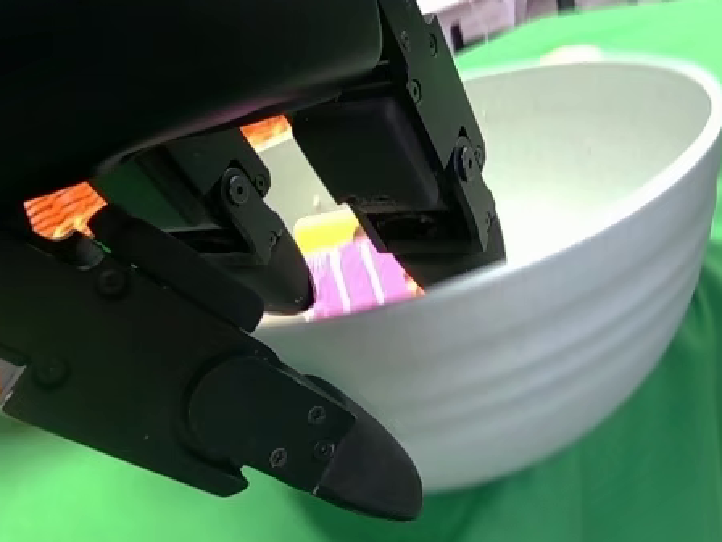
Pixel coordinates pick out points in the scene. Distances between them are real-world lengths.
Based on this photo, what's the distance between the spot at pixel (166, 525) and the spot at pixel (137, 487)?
About 32 mm.

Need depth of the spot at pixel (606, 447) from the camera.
About 214 mm.

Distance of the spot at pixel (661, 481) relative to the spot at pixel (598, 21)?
About 693 mm.

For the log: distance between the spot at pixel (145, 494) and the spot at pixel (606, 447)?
About 178 mm.

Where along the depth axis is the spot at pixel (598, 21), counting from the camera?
About 754 mm.

